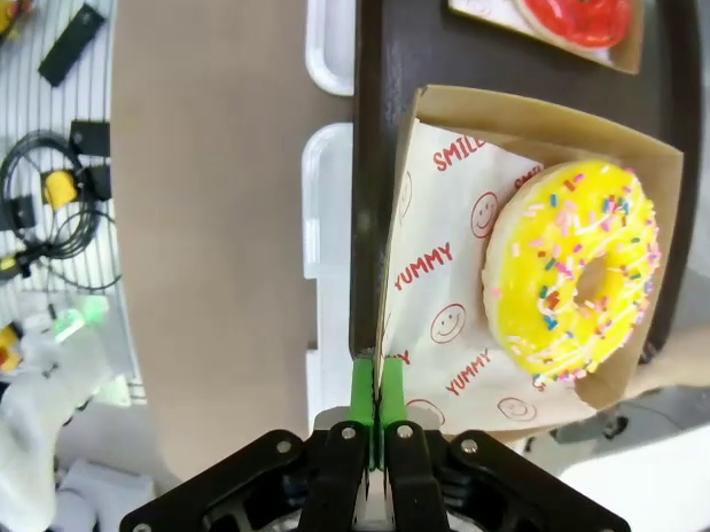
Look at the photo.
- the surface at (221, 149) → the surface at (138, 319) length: 26 centimetres
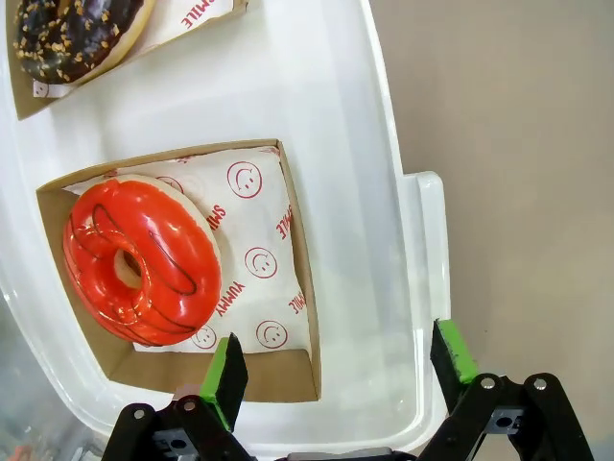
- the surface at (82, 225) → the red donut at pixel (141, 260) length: 4 centimetres
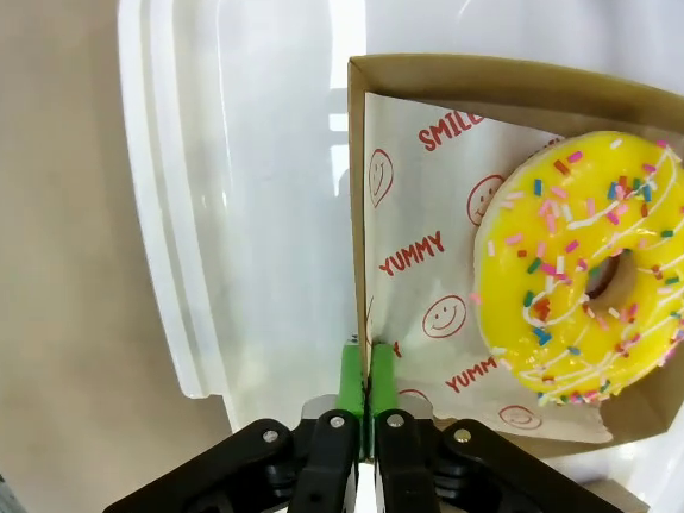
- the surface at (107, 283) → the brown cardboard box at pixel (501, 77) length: 18 centimetres
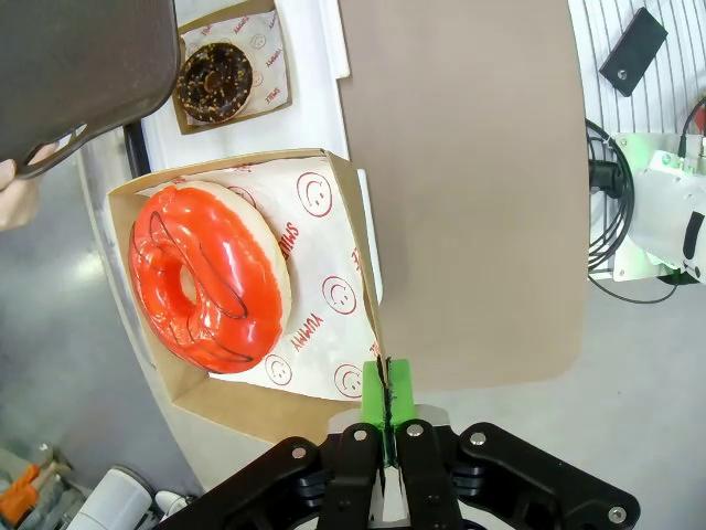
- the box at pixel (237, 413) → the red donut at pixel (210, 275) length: 10 centimetres
